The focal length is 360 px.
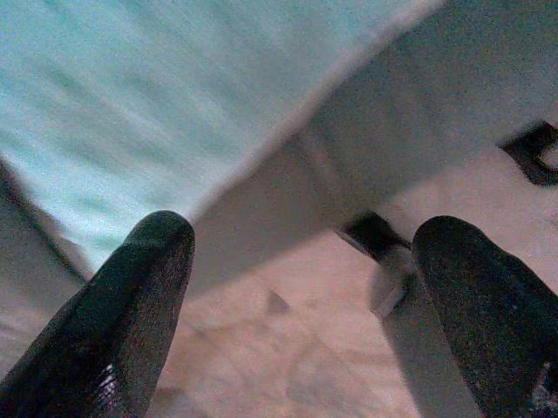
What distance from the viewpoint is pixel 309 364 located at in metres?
0.845

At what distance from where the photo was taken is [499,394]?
6.7 cm

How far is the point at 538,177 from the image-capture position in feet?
1.897

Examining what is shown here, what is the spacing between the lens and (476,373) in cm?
7.5

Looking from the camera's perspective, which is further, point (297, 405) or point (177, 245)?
point (297, 405)

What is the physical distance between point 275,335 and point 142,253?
2.668 feet

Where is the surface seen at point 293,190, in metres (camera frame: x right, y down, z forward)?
(0.006, -0.009, 0.177)

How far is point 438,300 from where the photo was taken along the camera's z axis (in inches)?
3.58

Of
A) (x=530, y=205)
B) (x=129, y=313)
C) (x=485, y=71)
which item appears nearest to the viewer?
(x=129, y=313)

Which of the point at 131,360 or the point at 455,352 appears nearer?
the point at 131,360

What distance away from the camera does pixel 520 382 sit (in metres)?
0.062

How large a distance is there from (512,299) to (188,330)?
2.945 ft

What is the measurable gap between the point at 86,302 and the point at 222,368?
922mm

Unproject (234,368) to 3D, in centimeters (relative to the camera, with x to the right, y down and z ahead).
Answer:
(-11.6, 40.1, 88.5)

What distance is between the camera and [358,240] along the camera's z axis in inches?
25.92

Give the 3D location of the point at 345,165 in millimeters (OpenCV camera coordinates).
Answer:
(32, -21, 174)

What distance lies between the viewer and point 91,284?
6.4cm

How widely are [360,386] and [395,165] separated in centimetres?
81.2

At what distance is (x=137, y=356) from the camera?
0.065m

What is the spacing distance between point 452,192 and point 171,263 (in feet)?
2.025

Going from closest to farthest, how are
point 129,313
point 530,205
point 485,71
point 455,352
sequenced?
point 129,313, point 455,352, point 485,71, point 530,205

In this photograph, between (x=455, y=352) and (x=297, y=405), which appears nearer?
(x=455, y=352)

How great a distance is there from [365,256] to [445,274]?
2.041 feet
